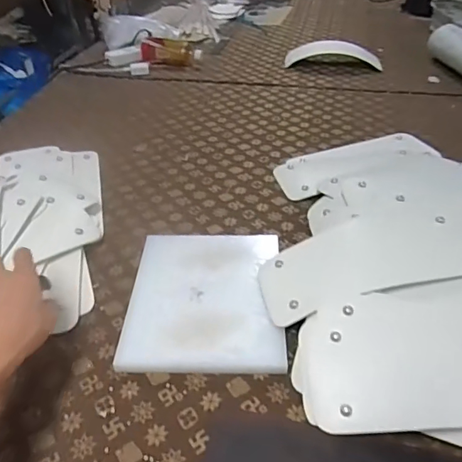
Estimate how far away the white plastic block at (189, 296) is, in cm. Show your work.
Edges: (115, 351), (286, 350)
Physical span ≈ 23.1 cm
Apparent span = sqrt((286 - 115)^2 + (351 - 350)^2) = 171 px
Focal length ≈ 470 px
Depth = focal length * physical span / apparent span = 470 * 23.1 / 171 = 63.5 cm
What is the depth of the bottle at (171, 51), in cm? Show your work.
Edges: (140, 49), (201, 55)
Physical span ≈ 18.2 cm
Apparent span = sqrt((201 - 140)^2 + (55 - 49)^2) = 61 px
Depth = focal length * physical span / apparent span = 470 * 18.2 / 61 = 140.2 cm
